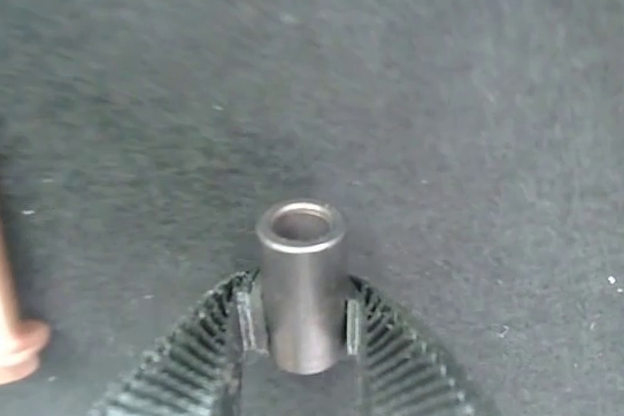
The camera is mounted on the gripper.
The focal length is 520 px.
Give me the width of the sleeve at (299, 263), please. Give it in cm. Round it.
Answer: About 2 cm across.
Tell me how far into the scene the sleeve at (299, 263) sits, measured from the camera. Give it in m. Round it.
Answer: 0.10 m, roughly.
